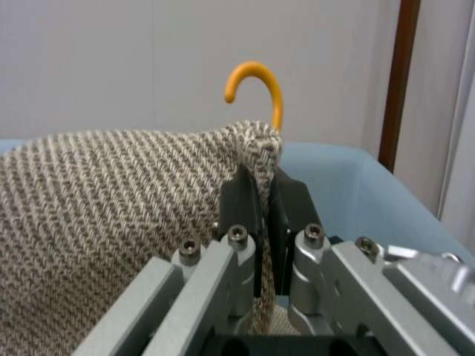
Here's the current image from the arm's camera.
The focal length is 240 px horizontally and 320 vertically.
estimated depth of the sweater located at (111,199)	144 mm
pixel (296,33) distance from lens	624 mm
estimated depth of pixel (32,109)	579 mm
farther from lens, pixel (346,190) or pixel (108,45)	pixel (346,190)
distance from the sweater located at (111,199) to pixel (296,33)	610 mm
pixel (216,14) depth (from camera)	603 mm
